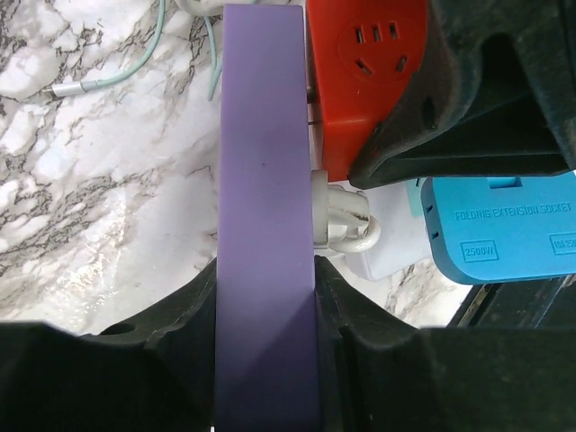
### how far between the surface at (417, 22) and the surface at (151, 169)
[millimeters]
The 3D distance between the surface at (417, 22) and the surface at (151, 169) comes to 177 mm.

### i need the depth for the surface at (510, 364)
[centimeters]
The surface at (510, 364) is at a depth of 3.2 cm.

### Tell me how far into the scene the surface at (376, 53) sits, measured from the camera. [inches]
The surface at (376, 53) has a depth from the camera of 5.0 in.

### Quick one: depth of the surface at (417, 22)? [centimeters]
Looking through the camera, the surface at (417, 22) is about 12.9 cm away.

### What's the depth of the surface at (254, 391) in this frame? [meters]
The range from the camera to the surface at (254, 391) is 0.103 m.

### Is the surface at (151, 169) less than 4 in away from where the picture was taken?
No.

